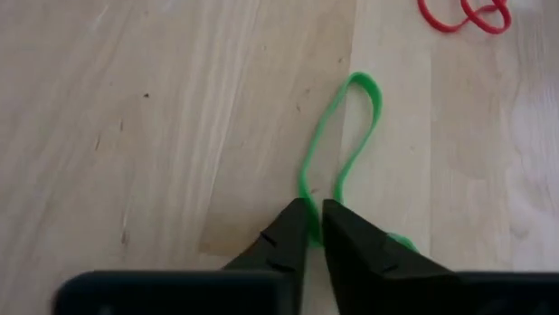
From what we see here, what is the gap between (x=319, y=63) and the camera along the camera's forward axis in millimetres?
131

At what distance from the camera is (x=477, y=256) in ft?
0.428

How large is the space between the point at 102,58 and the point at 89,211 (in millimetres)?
53

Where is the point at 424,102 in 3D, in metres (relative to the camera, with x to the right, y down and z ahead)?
(0.072, -0.027, 0.145)

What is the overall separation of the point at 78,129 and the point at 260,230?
6.9 centimetres

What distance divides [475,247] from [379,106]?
7.8 centimetres

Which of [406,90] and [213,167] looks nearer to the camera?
[213,167]

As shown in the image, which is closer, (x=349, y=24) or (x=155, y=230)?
(x=155, y=230)

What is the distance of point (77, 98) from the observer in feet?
0.321

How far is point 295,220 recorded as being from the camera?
0.085 meters

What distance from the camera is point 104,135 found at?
97mm

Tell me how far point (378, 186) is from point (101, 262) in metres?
0.104

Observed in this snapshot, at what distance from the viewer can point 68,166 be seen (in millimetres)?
92

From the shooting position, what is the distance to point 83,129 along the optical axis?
3.77 inches

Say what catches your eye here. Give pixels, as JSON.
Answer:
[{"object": "green band", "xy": [341, 139]}]

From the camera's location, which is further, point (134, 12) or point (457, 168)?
point (457, 168)

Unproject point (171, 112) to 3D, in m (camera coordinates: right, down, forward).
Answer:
(-0.039, -0.016, 0.106)

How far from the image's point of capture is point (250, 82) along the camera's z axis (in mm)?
118
